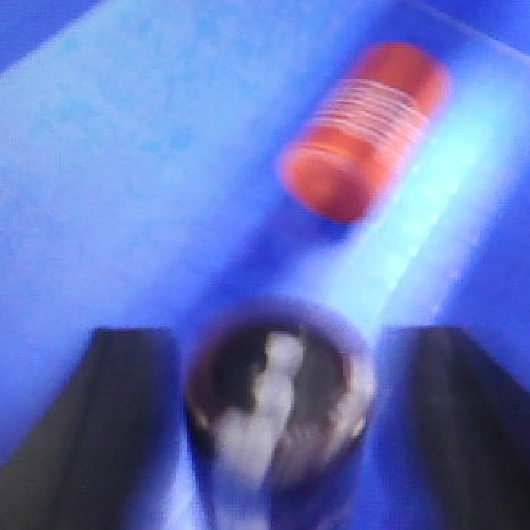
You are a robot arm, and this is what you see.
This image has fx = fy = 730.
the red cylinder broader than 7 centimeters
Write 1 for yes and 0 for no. 0
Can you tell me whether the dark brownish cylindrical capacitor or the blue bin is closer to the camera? the dark brownish cylindrical capacitor
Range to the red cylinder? 31.5 centimeters
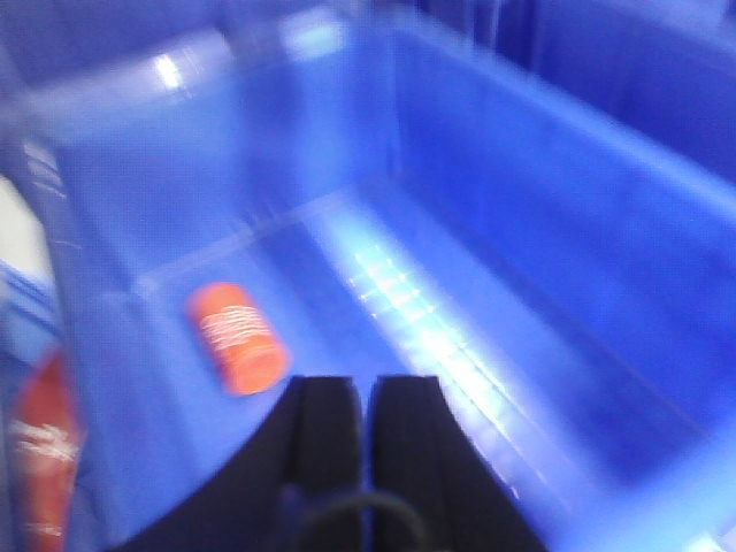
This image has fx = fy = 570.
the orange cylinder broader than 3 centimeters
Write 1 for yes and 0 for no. 1
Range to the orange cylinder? 42.6 centimeters
